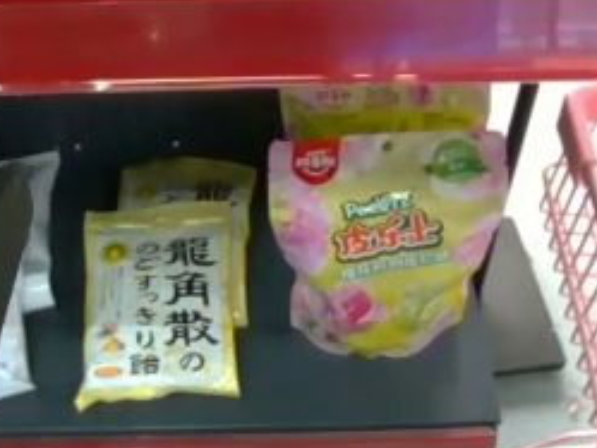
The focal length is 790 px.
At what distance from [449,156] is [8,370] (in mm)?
402

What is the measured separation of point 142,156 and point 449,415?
39.5 centimetres

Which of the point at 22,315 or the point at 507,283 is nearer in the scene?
the point at 22,315

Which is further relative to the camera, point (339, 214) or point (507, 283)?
point (507, 283)

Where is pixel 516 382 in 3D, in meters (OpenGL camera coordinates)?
(0.345, -0.251, -1.256)

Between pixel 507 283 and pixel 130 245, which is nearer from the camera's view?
pixel 130 245

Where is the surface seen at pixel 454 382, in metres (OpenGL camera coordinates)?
(0.136, -0.139, -0.695)

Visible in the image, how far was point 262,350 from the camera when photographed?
0.700 metres

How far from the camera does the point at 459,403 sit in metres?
0.682

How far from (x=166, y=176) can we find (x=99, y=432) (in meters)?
0.256

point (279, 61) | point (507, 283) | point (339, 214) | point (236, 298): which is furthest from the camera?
point (507, 283)

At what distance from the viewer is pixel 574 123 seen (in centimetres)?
56.6

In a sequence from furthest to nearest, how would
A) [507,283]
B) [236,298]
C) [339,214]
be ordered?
[507,283] → [236,298] → [339,214]

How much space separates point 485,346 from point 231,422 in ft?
0.797

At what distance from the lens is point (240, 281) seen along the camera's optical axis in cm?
72.1

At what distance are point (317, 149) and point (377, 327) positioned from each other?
17.7 centimetres

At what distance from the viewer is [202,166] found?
77.8 cm

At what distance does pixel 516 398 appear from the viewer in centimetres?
124.1

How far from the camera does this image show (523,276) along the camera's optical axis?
133.8 cm

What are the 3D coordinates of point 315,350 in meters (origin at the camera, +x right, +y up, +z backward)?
(0.015, -0.114, -0.704)

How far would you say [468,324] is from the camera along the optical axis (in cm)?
73.6

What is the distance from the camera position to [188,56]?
306mm

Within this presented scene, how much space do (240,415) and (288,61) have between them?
0.416 metres
